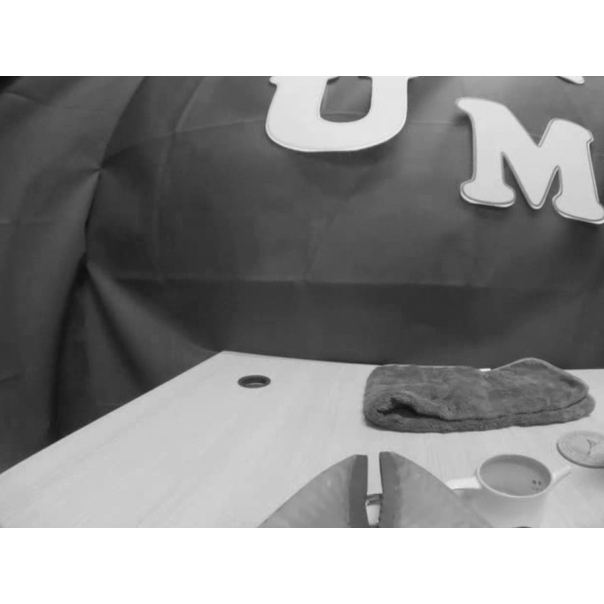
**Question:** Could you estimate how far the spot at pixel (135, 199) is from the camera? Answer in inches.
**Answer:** approximately 25.4 inches

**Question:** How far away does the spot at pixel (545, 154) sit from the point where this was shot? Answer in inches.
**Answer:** approximately 18.8 inches

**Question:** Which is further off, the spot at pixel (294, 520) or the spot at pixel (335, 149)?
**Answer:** the spot at pixel (335, 149)

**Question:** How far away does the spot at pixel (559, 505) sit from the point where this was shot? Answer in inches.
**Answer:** approximately 5.9 inches

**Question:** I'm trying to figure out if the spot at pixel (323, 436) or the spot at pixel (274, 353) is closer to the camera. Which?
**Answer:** the spot at pixel (323, 436)

